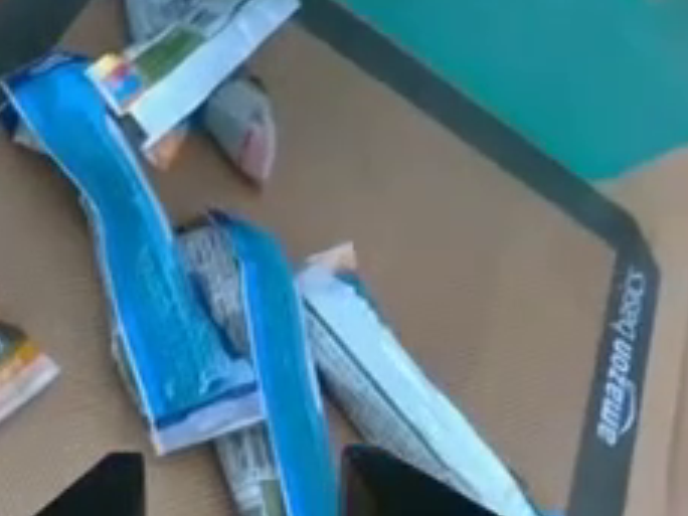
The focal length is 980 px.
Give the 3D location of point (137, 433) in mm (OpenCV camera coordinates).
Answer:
(-63, 53, 290)

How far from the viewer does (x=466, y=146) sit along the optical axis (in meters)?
0.441

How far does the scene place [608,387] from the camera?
1.373 ft

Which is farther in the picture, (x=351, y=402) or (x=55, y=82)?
(x=351, y=402)

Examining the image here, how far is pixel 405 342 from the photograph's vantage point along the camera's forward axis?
14.52 inches

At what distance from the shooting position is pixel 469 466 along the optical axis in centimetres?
32.6

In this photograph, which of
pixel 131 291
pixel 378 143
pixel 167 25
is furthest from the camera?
pixel 378 143

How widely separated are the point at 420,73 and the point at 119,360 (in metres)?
0.218

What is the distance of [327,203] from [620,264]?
150 mm

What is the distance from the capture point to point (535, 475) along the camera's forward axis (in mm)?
374

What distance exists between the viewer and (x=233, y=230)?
324 mm

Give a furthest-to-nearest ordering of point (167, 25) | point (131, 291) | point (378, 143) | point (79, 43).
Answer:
point (378, 143) > point (79, 43) > point (167, 25) > point (131, 291)

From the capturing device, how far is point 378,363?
32.6 centimetres

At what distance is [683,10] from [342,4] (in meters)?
0.188

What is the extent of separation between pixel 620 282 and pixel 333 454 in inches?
7.34

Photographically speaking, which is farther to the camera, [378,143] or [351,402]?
[378,143]

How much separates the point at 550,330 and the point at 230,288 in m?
0.159

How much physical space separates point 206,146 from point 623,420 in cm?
19.8

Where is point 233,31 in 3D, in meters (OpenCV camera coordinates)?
(-0.038, -0.076, 0.332)

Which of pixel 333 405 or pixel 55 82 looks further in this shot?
pixel 333 405

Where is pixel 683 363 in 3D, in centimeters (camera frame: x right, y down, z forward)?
(13.9, 4.6, 45.3)

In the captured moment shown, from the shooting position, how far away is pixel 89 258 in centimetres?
31.0

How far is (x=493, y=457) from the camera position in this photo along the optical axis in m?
0.331
